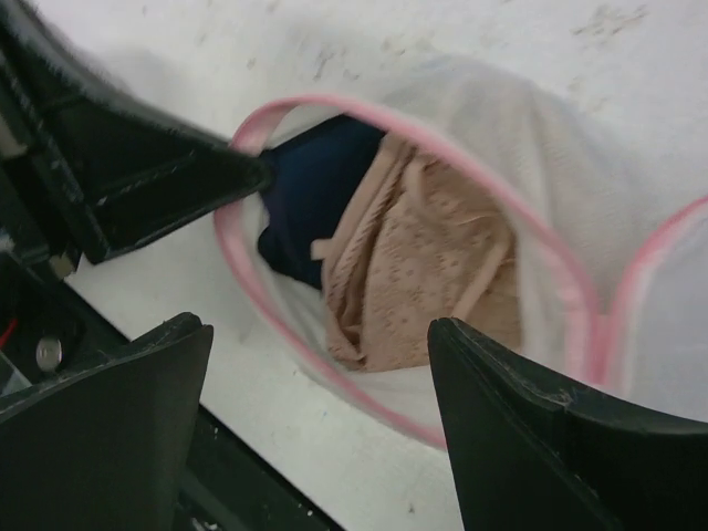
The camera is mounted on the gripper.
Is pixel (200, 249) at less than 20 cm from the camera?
Nope
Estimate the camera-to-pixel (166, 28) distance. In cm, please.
40.7 cm
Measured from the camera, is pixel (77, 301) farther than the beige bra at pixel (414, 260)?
Yep
